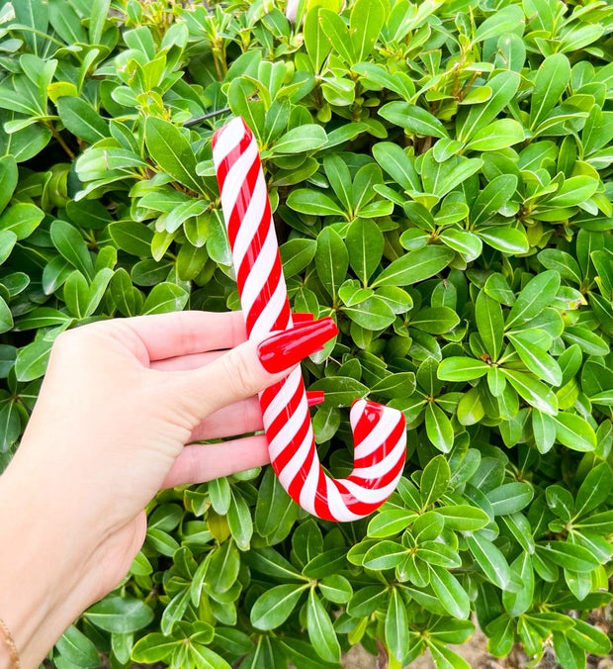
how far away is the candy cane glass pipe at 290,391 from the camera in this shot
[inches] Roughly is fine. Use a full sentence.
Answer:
The candy cane glass pipe at 290,391 has a depth from the camera of 12 in.
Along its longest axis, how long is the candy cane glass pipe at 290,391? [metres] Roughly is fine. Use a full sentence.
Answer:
Based on the photo, the length of the candy cane glass pipe at 290,391 is estimated at 0.15 m.
